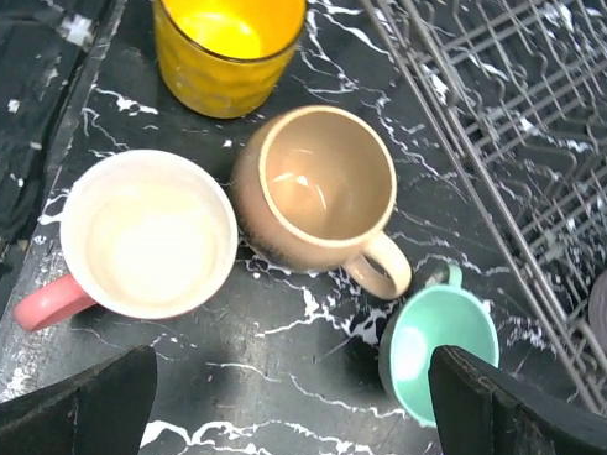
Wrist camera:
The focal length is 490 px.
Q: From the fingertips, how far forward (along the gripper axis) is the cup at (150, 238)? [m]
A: 0.113 m.
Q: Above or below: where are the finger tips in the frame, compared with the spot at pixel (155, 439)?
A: Above.
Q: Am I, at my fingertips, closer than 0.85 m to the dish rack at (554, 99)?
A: Yes.
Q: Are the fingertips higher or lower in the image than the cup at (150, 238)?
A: Lower.
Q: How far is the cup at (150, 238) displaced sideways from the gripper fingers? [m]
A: Left by 0.082 m.
